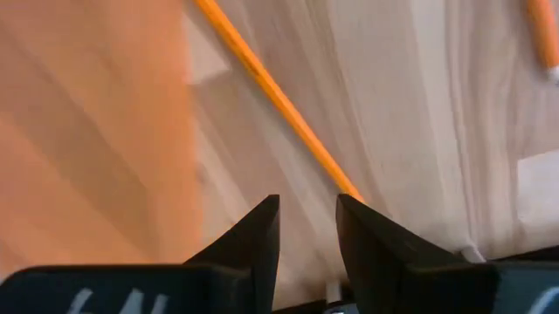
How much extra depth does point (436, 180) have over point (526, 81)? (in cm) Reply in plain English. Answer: Just about 3 cm.
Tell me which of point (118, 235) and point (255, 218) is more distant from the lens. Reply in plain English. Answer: Point (118, 235) is farther.
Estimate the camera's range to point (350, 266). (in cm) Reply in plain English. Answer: 9 cm or so.
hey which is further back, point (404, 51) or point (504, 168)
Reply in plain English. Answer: The farther one is point (504, 168).
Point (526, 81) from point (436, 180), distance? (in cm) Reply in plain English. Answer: That's roughly 7 cm.
